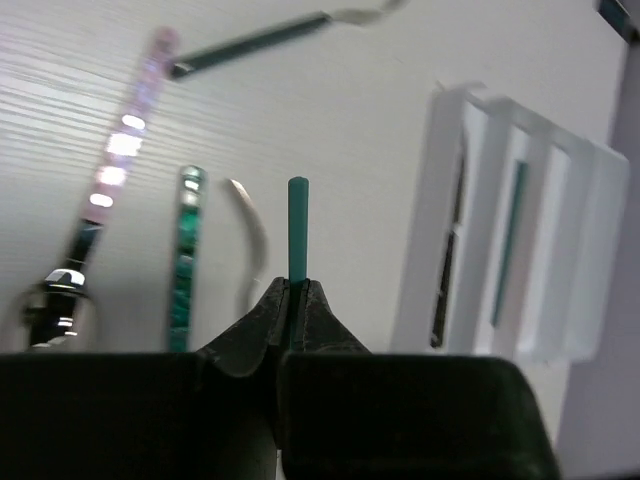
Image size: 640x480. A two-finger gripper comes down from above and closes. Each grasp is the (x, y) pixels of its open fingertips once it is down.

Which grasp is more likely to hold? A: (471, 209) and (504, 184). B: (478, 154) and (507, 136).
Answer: B

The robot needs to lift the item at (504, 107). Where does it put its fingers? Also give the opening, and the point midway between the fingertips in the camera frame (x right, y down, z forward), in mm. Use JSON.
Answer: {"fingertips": [[490, 168], [497, 93]], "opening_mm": 75, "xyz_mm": [185, -114, 396]}

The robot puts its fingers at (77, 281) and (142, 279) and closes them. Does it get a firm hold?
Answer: No

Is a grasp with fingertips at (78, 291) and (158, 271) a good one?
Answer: No

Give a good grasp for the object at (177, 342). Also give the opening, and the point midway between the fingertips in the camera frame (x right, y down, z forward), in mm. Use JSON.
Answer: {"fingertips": [[151, 274], [208, 276]], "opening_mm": 35, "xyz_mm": [-81, 20, 243]}

